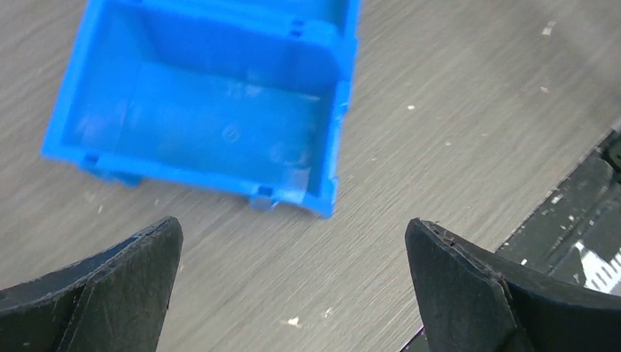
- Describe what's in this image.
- Two black gripper fingers frame a view of an empty blue bin on a grey-brown wood-look surface, with part of another blue bin at the top edge and some dark items at the right edge, plus light reflections across the view.
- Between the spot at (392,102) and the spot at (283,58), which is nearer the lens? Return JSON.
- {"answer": "spot at (283,58)"}
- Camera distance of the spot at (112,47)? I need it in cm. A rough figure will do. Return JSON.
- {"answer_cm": 34}
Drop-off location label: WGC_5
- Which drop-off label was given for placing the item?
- The drop-off label is WGC_5.
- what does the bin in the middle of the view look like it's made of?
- It looks like molded plastic.
